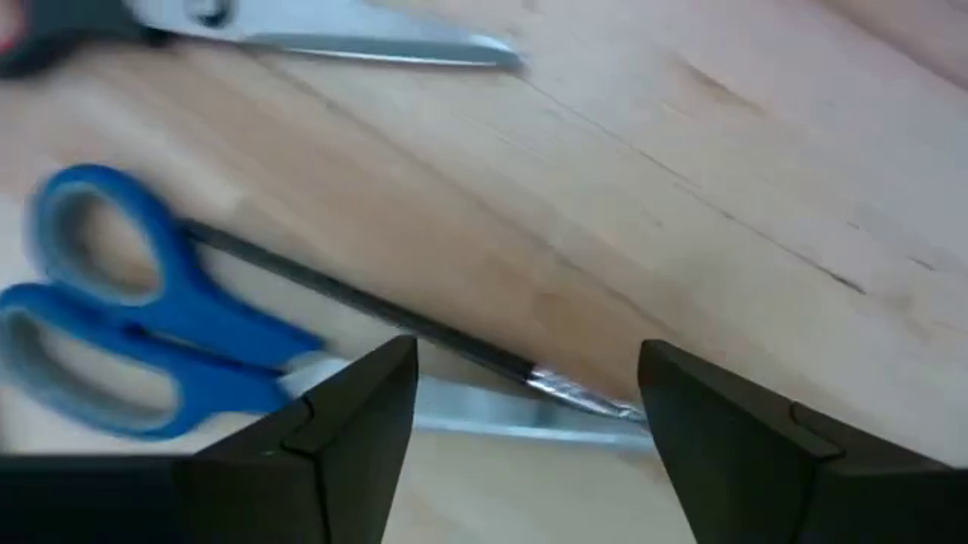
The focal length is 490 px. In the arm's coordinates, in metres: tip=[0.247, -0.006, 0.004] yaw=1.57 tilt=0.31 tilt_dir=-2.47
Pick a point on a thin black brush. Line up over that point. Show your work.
Thin black brush: at (378, 309)
Spot straight below the gripper: (541, 338)
Gap right in the picture ≈ -0.042 m
Gap up in the picture ≈ 0.007 m
Picture right, in the arm's axes = (cos(yaw), sin(yaw)) = (cos(1.57), sin(1.57)) = (0.001, 1.000)
Picture up, in the arm's axes = (-sin(yaw), cos(yaw)) = (-1.000, 0.001)
Move = gap right × picture right + gap up × picture up = -0.042 × (0.001, 1.000) + 0.007 × (-1.000, 0.001) = (-0.007, -0.042) m
Target = tip + move = (0.247, -0.006) + (-0.007, -0.042) = (0.240, -0.048) m
Distance to move = √((-0.007)² + (-0.042)²) = 0.043 m
Already lined up (within 0.02 m)? 0.043 ≥ 0.02, so no
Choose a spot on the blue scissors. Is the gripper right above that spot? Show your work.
Blue scissors: at (106, 327)
Spot straight below the gripper: (541, 338)
Gap right in the picture ≈ -0.125 m
Gap up in the picture ≈ 0.000 m
Picture right, in the arm's axes = (cos(yaw), sin(yaw)) = (cos(1.57), sin(1.57)) = (0.001, 1.000)
Picture up, in the arm's axes = (-sin(yaw), cos(yaw)) = (-1.000, 0.001)
Move = gap right × picture right + gap up × picture up = -0.125 × (0.001, 1.000) + 0.000 × (-1.000, 0.001) = (0.000, -0.125) m
Target = tip + move = (0.247, -0.006) + (0.000, -0.125) = (0.247, -0.131) m
Distance to move = √(0.000² + (-0.125)²) = 0.125 m
Lined up (within 0.02 m)? 0.125 ≥ 0.02, so no
